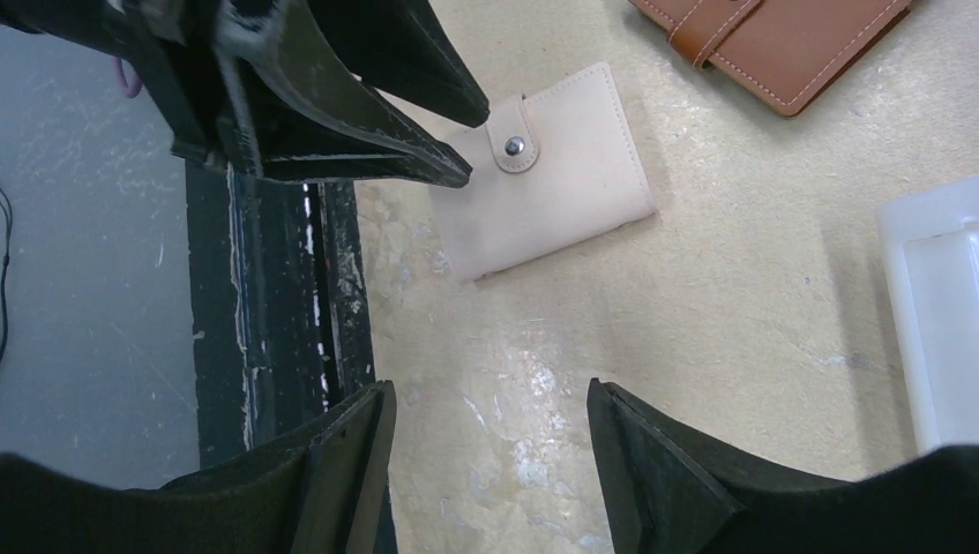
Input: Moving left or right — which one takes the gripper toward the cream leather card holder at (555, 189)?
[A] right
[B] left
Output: A
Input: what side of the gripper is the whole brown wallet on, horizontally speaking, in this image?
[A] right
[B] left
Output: A
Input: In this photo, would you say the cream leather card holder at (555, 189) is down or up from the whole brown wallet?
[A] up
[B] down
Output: B
